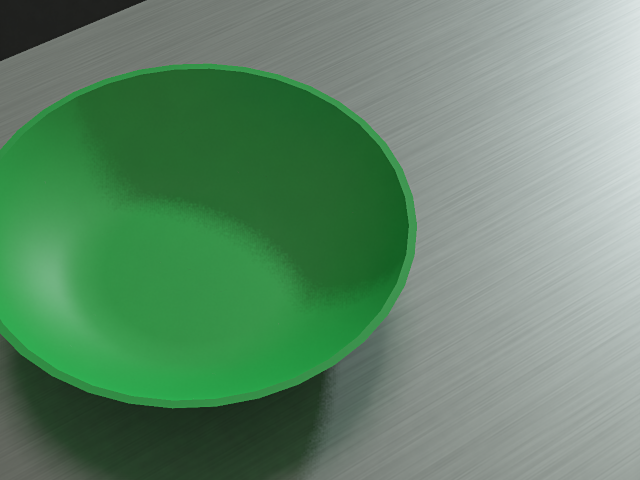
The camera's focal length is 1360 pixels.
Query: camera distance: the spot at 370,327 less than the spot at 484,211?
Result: yes
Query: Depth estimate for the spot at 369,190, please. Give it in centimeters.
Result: 52.1
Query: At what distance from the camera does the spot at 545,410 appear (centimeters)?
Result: 48.5
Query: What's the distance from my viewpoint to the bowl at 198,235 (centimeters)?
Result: 52.8
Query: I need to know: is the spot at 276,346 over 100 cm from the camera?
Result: no
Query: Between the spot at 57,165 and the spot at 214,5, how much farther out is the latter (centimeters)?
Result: 9.1
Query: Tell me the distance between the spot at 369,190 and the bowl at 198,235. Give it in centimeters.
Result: 6.9
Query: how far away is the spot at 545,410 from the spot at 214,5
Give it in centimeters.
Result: 25.1
